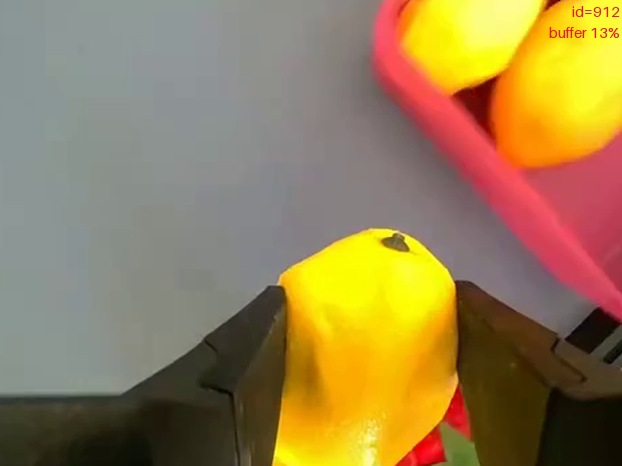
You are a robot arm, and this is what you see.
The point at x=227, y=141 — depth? I'd say 201 millimetres.
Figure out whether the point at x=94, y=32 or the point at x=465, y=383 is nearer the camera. The point at x=465, y=383 is nearer the lens.
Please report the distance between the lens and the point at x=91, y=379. That's 216 millimetres.
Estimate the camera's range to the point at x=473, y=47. The camera is 164 millimetres from the point at x=473, y=47.
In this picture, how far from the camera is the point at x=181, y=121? Around 198 millimetres.
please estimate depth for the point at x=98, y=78 Close to 193 millimetres.
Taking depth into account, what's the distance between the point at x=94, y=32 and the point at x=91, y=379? Estimated: 162 millimetres.
